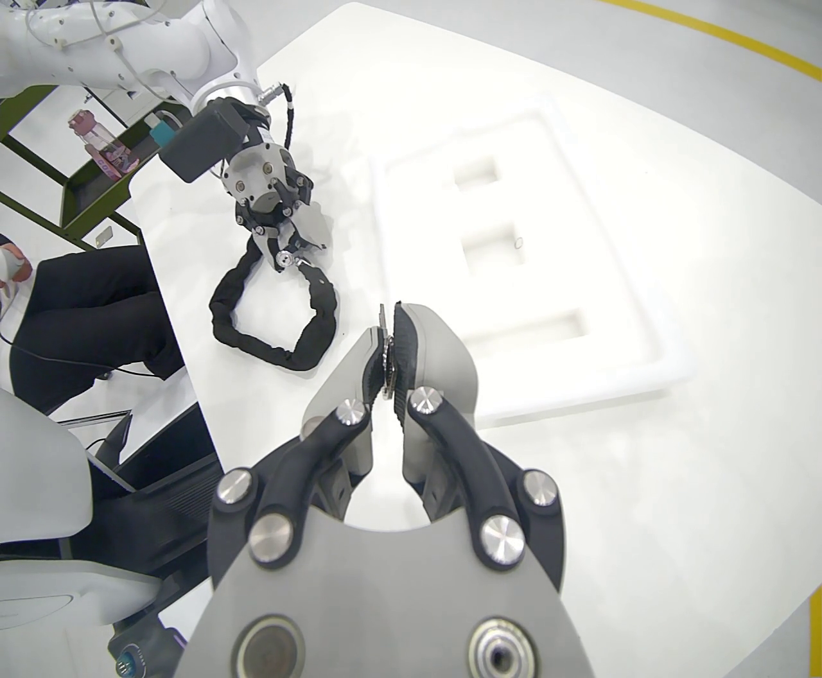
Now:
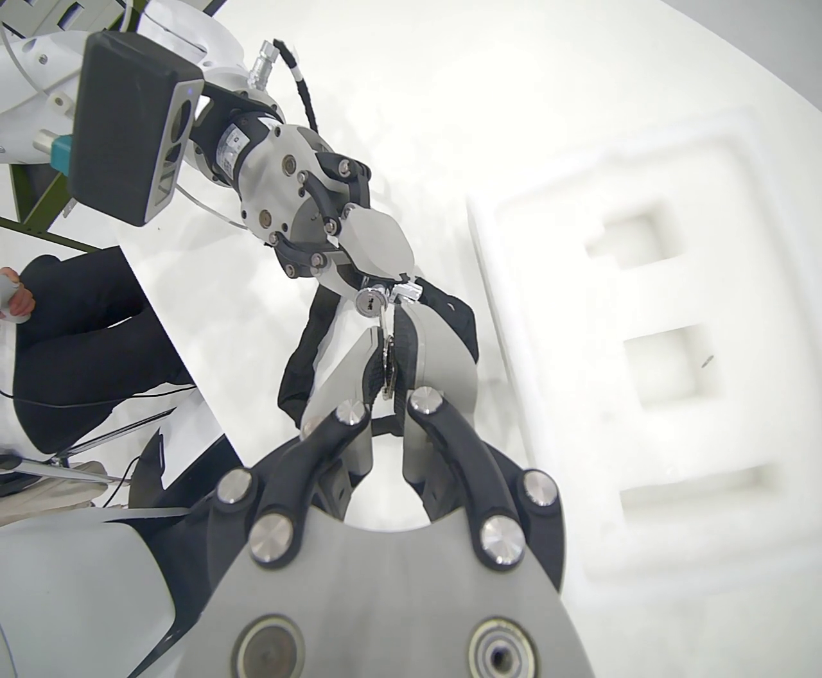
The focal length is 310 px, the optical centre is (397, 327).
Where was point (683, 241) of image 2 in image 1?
[505, 176]
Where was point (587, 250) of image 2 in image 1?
[444, 187]
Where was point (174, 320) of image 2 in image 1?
[164, 269]
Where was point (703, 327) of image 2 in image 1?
[517, 224]
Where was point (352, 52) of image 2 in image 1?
[323, 99]
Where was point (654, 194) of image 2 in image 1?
[487, 151]
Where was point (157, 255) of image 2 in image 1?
[164, 226]
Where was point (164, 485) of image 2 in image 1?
[120, 460]
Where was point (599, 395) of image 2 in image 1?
[444, 272]
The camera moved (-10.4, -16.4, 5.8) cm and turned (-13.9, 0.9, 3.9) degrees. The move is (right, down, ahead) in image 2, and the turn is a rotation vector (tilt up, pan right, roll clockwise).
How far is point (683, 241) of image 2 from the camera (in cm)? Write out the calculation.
Same point in image 1: (505, 176)
Lens distortion: too large to triangulate
Estimated depth ≈ 19.3 cm
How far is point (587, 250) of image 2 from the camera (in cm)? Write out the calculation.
Same point in image 1: (444, 187)
Lens distortion: too large to triangulate
Estimated depth ≈ 21.1 cm
